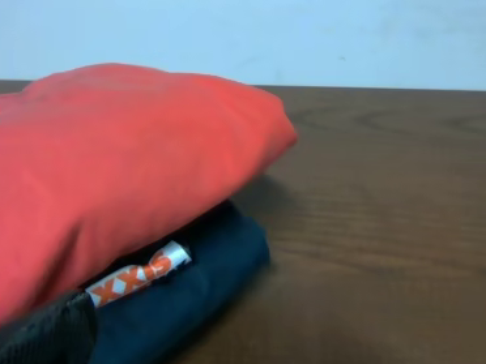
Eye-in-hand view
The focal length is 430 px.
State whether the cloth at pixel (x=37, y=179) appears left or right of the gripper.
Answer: left
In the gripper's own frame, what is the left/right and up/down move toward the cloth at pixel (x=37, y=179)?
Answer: left 118 millimetres, down 20 millimetres
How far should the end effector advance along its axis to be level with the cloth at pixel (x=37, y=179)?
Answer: 97 millimetres
